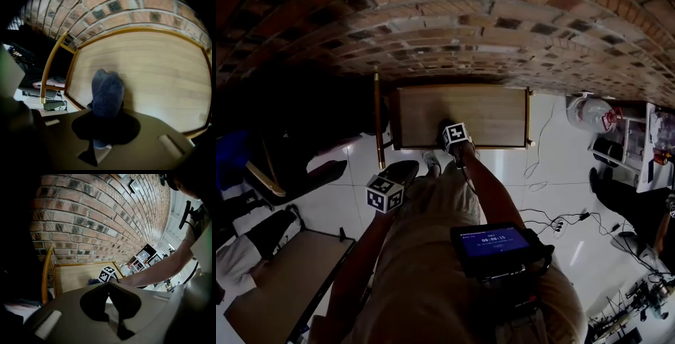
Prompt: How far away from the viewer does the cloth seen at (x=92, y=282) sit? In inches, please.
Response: Approximately 12.9 in.

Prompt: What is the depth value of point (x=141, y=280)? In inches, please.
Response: Approximately 8.0 in.

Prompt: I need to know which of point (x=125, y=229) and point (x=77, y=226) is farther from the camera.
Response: Point (x=125, y=229).

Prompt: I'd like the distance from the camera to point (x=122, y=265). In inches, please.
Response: Approximately 54.1 in.

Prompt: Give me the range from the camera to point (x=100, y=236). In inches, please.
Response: Approximately 15.2 in.

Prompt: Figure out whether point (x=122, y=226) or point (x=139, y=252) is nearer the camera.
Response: Point (x=122, y=226).

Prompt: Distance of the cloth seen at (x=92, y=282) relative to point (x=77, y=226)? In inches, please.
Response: Approximately 14.9 in.

